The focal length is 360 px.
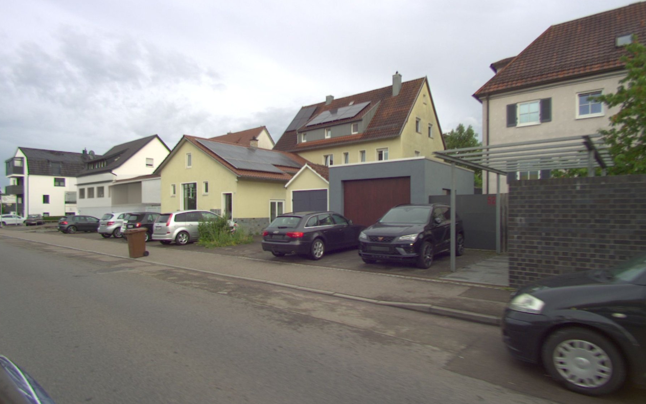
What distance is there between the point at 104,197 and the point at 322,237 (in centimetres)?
3157

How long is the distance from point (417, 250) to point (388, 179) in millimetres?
6094

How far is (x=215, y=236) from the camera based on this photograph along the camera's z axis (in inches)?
624

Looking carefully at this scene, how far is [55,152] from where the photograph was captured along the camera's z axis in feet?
203

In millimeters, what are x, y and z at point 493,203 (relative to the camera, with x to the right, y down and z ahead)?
(5707, 63, 12191)

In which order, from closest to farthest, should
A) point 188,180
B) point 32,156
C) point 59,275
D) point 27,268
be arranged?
point 59,275 → point 27,268 → point 188,180 → point 32,156

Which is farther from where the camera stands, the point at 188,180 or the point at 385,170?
the point at 188,180

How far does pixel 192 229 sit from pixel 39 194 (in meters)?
55.8

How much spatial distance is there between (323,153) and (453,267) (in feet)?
75.5

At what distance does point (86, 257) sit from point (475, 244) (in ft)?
44.8

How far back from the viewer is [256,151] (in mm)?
26437

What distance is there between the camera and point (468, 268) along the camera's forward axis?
28.0 ft

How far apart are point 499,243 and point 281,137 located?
2663 cm

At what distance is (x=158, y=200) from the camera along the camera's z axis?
31523 millimetres

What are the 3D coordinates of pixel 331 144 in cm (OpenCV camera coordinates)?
(68, -463, 2962)

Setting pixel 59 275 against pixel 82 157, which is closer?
pixel 59 275

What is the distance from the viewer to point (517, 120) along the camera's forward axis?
18601 mm

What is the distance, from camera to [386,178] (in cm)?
1454

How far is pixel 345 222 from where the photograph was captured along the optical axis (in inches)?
482

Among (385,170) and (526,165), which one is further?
(385,170)

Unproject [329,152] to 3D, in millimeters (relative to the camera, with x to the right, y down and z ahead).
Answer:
(563, -4038, 30439)

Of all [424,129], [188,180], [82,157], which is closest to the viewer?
[188,180]

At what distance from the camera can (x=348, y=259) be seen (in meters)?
10.3
